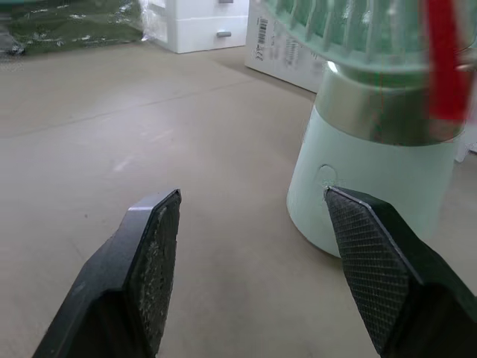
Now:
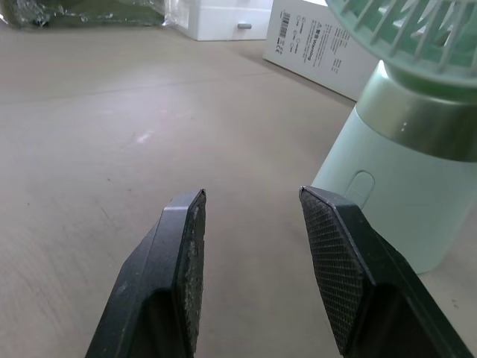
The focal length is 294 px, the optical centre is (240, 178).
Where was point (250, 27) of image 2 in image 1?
[229, 34]
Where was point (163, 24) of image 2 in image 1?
[142, 40]
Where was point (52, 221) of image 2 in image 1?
[24, 267]
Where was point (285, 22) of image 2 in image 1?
[263, 28]
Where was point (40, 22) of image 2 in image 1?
[16, 51]
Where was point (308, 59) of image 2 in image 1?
[290, 63]
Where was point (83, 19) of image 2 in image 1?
[58, 44]
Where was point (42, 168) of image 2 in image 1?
[15, 209]
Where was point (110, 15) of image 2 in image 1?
[87, 36]
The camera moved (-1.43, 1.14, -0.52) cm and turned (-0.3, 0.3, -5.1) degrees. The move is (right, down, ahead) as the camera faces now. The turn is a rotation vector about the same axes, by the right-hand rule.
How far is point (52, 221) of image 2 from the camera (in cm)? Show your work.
In image 1: (24, 267)
Lens distortion: small
Corrected for the turn = (24, 267) rotated by (0.3, -0.3, 5.1) degrees = (15, 246)
Disparity in x = 15 − 52 = -37 px
Pixels from centre = 15 − 240 = -225 px
Depth = (focal length × move right − pixels from centre × move ahead) / disparity = (294 × (-1.43) − (-225) × (-0.52)) / (-37) = (-420.42 − 117) / (-37) = -537.42 / (-37) = 14.5 cm
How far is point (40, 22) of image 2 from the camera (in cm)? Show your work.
In image 1: (16, 51)
Lens distortion: small
Corrected for the turn = (16, 51) rotated by (0.3, -0.3, 5.1) degrees = (25, 29)
Disparity in x = 25 − 40 = -15 px
Pixels from centre = 25 − 240 = -215 px
Depth = (focal length × move right − pixels from centre × move ahead) / disparity = (294 × (-1.43) − (-215) × (-0.52)) / (-15) = (-420.42 − 111.8) / (-15) = -532.22 / (-15) = 35.5 cm
